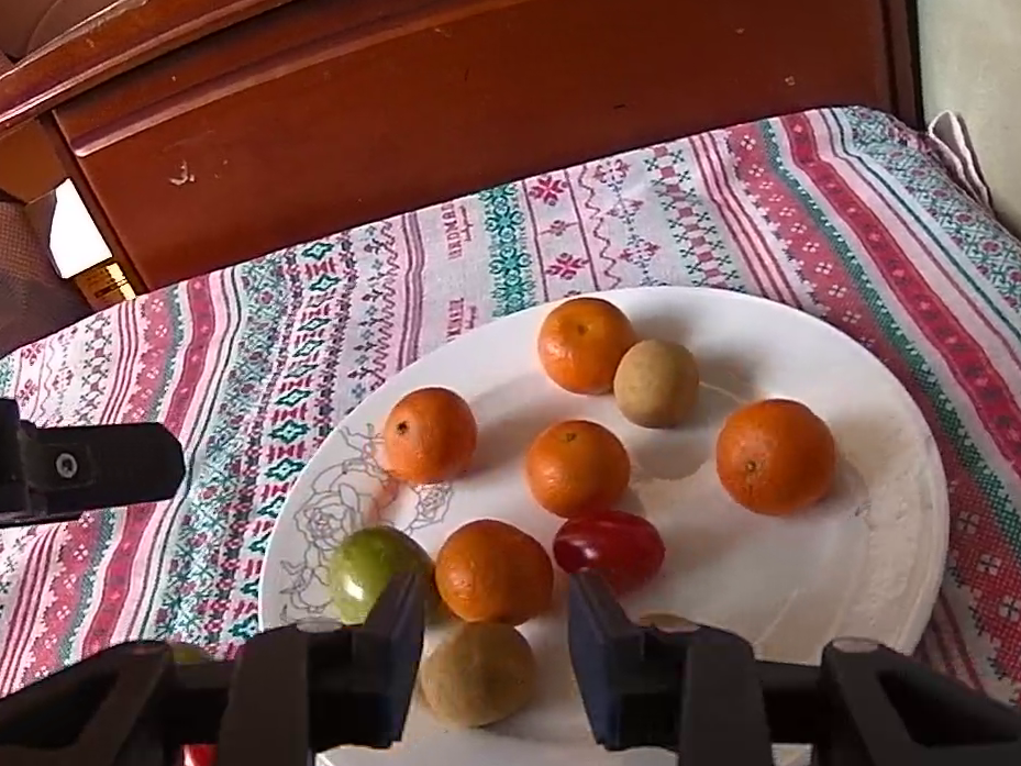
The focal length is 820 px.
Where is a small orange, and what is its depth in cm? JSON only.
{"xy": [581, 341], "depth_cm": 26.8}
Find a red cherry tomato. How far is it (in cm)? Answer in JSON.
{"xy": [618, 544], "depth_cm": 21.2}
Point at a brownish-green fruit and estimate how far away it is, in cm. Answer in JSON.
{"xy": [477, 678], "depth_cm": 18.9}
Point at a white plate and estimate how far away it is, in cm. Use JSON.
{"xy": [856, 564], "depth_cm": 19.4}
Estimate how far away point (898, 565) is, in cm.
18.6
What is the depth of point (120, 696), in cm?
7.4
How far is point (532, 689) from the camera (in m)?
0.197
